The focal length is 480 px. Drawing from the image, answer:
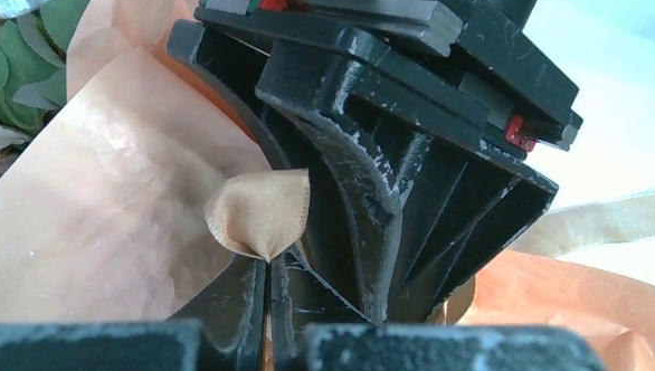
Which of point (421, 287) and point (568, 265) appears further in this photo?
point (568, 265)

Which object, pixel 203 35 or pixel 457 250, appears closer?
pixel 203 35

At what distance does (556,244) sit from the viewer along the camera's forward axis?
274 mm

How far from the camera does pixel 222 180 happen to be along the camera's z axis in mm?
148

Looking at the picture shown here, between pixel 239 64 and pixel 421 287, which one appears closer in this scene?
pixel 239 64

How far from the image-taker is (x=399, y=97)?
0.089 meters

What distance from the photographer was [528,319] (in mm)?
227

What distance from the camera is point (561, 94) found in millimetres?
122

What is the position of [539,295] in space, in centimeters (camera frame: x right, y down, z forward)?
(9.2, 4.8, 22.0)

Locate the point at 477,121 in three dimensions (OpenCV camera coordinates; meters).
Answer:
(0.031, -0.014, 0.105)

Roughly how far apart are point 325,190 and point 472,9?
0.057 metres

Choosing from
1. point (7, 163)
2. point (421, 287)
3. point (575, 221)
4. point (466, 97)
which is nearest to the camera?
point (466, 97)

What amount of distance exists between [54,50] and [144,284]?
0.142 meters

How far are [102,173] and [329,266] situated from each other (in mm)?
69

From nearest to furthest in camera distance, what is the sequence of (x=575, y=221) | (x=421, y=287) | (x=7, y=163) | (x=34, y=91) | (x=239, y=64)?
(x=239, y=64) < (x=421, y=287) < (x=34, y=91) < (x=7, y=163) < (x=575, y=221)

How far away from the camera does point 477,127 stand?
107 mm

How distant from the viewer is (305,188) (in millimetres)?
120

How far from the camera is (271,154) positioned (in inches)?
5.43

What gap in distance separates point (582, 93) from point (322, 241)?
0.264 metres

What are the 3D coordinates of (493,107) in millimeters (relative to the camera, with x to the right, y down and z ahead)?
(38, -18, 117)

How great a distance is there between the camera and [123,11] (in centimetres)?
19.7

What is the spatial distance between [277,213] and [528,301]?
15.6 cm

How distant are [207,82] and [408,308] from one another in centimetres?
8.8
